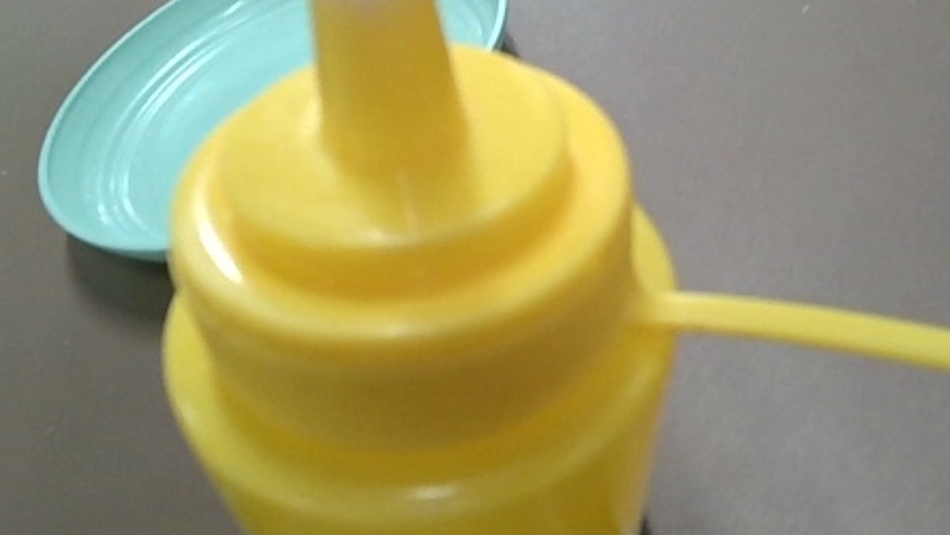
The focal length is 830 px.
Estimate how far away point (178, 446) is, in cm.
24.7
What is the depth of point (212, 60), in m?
0.380
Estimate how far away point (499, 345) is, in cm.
6.3
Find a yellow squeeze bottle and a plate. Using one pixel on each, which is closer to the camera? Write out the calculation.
Yellow squeeze bottle: pixel (418, 379), depth ≈ 6.3 cm
Plate: pixel (204, 54), depth ≈ 38.4 cm
Depths: 6.3 < 38.4
Answer: yellow squeeze bottle
